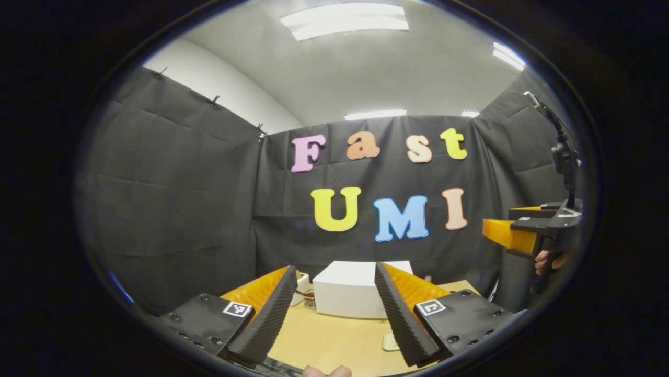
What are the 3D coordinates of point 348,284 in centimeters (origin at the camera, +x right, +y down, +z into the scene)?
(6.0, 43.6, 59.2)

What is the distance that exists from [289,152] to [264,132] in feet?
1.850

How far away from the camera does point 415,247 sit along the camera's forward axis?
37.97 inches

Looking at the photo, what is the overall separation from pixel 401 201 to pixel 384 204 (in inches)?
4.66

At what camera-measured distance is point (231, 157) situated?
1.155 metres

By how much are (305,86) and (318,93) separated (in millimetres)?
343

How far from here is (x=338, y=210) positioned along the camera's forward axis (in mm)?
1160

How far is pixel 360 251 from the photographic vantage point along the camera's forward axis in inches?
41.50

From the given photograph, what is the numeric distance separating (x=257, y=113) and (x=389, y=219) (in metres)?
2.868

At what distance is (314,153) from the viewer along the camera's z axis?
1343mm

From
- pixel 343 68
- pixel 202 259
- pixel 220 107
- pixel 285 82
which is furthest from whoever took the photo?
pixel 285 82

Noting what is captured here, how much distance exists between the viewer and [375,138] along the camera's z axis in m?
1.235

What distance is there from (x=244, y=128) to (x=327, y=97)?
237.8 cm

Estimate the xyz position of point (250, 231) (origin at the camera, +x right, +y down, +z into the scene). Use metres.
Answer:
(-0.671, 0.361, 1.196)

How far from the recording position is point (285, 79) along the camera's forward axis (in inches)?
95.99

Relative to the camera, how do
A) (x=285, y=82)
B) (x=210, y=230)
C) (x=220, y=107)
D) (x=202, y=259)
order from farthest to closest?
(x=285, y=82), (x=220, y=107), (x=210, y=230), (x=202, y=259)

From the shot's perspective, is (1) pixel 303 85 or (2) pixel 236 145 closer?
(2) pixel 236 145

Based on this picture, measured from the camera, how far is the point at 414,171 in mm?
1093

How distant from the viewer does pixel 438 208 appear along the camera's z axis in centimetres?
98.3

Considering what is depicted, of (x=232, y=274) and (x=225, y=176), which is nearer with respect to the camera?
(x=232, y=274)

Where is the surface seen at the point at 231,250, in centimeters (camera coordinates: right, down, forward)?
(-73.0, 47.7, 96.5)

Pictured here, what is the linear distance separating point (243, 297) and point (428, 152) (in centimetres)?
135.5
